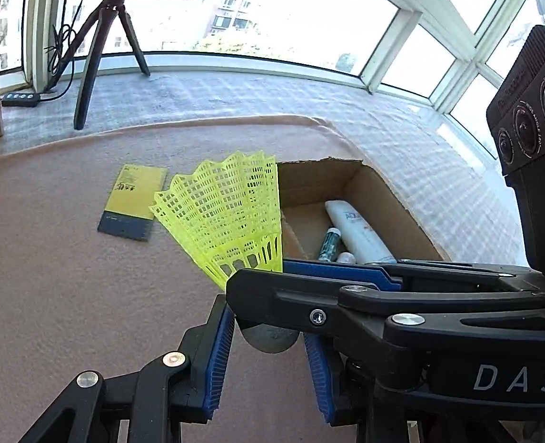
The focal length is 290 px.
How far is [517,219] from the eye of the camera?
0.821 meters

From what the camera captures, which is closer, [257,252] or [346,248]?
[257,252]

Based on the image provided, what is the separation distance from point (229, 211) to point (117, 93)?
39.5 cm

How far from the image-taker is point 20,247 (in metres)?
0.185

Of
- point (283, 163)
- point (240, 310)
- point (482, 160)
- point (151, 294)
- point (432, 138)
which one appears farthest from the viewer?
point (482, 160)

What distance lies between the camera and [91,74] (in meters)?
0.281

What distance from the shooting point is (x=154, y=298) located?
21.5 centimetres

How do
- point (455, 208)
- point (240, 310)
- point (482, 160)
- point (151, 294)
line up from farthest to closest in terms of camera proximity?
point (482, 160), point (455, 208), point (151, 294), point (240, 310)

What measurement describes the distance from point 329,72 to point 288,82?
21.3cm

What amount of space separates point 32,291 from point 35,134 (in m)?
0.216

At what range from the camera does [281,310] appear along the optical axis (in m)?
0.088

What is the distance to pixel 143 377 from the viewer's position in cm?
6.5

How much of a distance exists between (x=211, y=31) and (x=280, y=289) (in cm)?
58.8

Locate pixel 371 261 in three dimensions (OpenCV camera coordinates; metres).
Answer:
(0.102, 0.041, 0.288)

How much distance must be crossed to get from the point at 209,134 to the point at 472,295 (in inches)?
14.54

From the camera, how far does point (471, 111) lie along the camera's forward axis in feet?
4.010

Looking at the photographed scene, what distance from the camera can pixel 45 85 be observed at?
314 mm

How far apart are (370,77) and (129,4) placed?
0.743 meters

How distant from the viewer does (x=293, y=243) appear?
0.222m

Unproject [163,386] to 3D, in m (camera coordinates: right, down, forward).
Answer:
(-0.028, 0.042, 0.062)

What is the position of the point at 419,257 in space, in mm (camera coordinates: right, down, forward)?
(171, 41, 310)

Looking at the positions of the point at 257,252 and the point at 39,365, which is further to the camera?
the point at 39,365

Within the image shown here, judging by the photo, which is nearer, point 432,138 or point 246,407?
point 246,407
